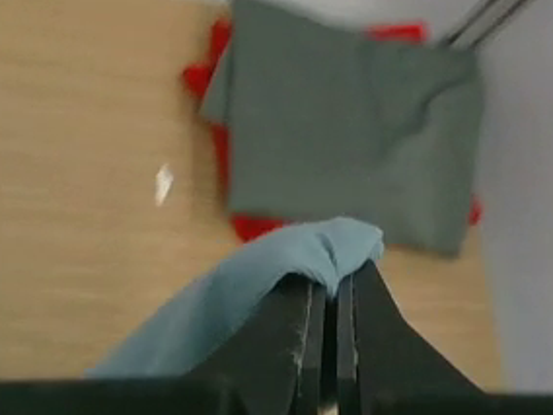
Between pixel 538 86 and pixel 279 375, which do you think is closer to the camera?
pixel 279 375

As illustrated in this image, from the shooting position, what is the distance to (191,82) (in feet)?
2.051

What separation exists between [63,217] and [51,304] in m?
0.064

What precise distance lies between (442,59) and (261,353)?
0.618 m

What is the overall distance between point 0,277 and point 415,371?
0.479m

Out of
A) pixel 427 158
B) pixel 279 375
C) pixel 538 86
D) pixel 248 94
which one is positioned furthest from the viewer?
pixel 538 86

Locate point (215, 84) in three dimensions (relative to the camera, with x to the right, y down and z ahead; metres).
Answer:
(-0.047, -0.095, 0.596)

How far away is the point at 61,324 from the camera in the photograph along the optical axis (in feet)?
1.730

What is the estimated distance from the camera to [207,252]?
0.586m

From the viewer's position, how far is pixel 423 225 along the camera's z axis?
627mm

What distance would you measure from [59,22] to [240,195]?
8.10 inches

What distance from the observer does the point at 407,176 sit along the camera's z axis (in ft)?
2.018

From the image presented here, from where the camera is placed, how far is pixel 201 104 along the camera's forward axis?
59.3 centimetres

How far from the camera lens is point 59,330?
525mm

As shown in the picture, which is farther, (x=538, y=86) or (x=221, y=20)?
(x=538, y=86)

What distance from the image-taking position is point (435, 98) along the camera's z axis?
25.69 inches

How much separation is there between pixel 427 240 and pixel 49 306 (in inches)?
11.81

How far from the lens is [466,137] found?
656 millimetres

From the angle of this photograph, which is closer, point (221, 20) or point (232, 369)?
point (232, 369)

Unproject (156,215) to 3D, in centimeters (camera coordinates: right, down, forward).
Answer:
(-8.8, 0.5, 58.2)

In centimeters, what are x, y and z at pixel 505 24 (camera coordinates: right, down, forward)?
(23.6, -18.9, 76.2)

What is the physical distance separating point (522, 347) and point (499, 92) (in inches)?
10.24

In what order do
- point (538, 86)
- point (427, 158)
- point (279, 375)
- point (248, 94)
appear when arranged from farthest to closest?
point (538, 86) → point (427, 158) → point (248, 94) → point (279, 375)
